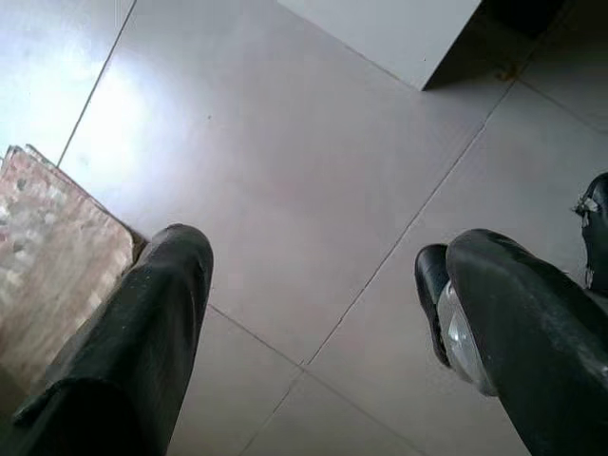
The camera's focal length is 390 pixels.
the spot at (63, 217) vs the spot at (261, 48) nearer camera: spot at (261, 48)
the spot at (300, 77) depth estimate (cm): 61.1
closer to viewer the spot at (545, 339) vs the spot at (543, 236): spot at (545, 339)
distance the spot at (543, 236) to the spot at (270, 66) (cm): 50.7
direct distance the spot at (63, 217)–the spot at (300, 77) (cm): 50.5
